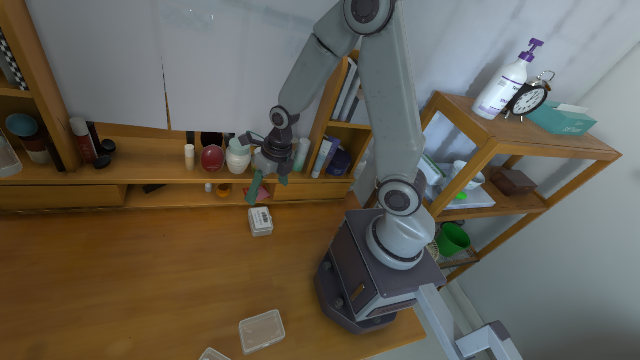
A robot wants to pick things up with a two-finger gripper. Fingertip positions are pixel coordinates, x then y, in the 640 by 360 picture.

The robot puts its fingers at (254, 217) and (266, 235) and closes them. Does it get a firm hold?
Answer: No

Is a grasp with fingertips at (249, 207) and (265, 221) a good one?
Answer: No

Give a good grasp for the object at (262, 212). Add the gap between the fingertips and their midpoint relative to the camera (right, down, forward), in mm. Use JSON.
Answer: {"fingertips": [[245, 223], [272, 220]], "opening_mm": 79, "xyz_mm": [-176, 121, 757]}

